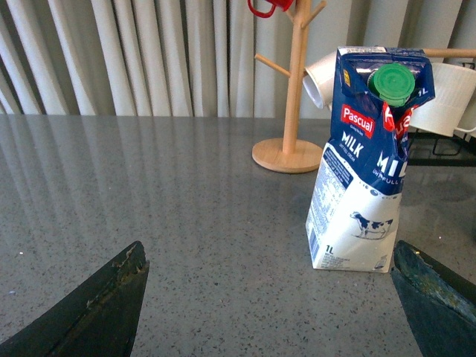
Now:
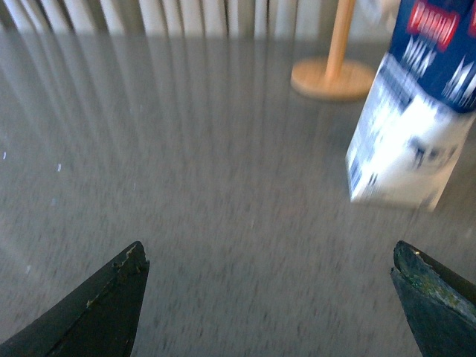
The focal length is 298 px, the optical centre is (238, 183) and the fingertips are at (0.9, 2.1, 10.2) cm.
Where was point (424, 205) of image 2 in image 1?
[377, 270]
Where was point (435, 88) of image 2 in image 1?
[367, 171]
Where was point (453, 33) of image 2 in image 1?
[372, 130]
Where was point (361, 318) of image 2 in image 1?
out of view
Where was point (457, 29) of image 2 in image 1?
[374, 128]
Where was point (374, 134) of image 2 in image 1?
[325, 209]
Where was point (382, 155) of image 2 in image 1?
[333, 228]
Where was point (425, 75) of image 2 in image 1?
[358, 160]
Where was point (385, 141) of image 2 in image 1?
[334, 215]
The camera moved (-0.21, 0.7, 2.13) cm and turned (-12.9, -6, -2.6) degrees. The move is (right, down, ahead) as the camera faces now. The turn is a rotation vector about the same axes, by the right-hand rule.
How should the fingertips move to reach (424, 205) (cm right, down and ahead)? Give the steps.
Same point in image 1: (377, 270)
Lens distortion: small, but there's too little parallax to triangulate reliably
Estimated depth ~ 26.3 cm
Right of the camera ~ 16.6 cm
Down from the camera ~ 2.0 cm
Offset = (right, down, depth) - fingertips = (16.6, 2.0, 26.3) - (0.9, 2.1, 10.2) = (15.7, -0.1, 16.1) cm
Would the fingertips close on that exact spot? no
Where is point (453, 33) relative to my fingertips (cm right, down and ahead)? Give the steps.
Same point in image 1: (372, 130)
Lens distortion: small
With the camera's turn undone = (372, 130) rotated by (12.9, 6, 2.6) degrees = (427, 59)
Parallax in x = 427 - 453 = -26 px
Pixels from centre = 427 - 238 = 189 px
Depth = (focal length * move right - pixels from centre * move ahead) / parallax = (298 * (-0.21) - 189 * 2.13) / (-26) = (-62.58 - 402.57) / (-26) = -465.15 / (-26) = 17.9 cm
Right of the camera ~ 13.1 cm
Down from the camera ~ -9.1 cm
Offset = (right, down, depth) - fingertips = (13.1, -9.1, 17.9) - (0.9, 2.1, 10.2) = (12.2, -11.2, 7.7) cm
Would the fingertips close on that exact spot? no
